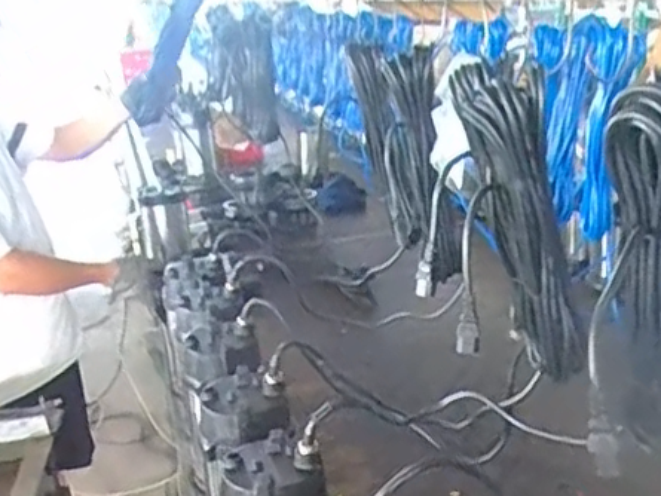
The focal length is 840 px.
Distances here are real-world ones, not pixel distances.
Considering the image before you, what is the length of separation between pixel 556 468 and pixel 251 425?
55.5 cm

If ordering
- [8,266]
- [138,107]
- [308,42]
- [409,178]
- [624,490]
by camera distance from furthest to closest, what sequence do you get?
[308,42] → [138,107] → [8,266] → [409,178] → [624,490]

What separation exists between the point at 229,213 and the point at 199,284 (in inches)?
40.62

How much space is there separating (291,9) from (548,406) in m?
1.624

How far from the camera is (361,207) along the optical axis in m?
2.675

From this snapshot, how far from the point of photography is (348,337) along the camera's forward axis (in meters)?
1.710

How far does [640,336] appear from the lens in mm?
723

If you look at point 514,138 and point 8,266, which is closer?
point 514,138

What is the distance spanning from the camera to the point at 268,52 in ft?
8.461

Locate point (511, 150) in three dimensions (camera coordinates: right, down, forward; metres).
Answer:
(0.192, -0.103, 0.880)

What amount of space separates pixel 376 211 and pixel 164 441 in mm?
1011

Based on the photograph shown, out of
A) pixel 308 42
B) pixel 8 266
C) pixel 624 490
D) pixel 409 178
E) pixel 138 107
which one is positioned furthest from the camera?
pixel 308 42

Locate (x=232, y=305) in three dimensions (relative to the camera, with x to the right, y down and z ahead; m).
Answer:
(-0.166, 0.097, 1.422)

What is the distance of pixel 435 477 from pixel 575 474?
0.228 metres

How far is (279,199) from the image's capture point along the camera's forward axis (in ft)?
8.343

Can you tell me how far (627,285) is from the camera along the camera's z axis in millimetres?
698

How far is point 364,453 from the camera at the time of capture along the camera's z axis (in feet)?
4.333

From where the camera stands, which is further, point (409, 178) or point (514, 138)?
point (409, 178)

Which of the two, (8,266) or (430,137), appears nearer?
(430,137)

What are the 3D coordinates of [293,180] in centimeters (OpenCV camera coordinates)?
(-11.2, -20.4, 253.0)

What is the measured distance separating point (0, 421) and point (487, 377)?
0.939 meters

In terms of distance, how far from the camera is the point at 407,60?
1166 mm

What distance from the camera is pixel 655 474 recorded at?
112.2cm
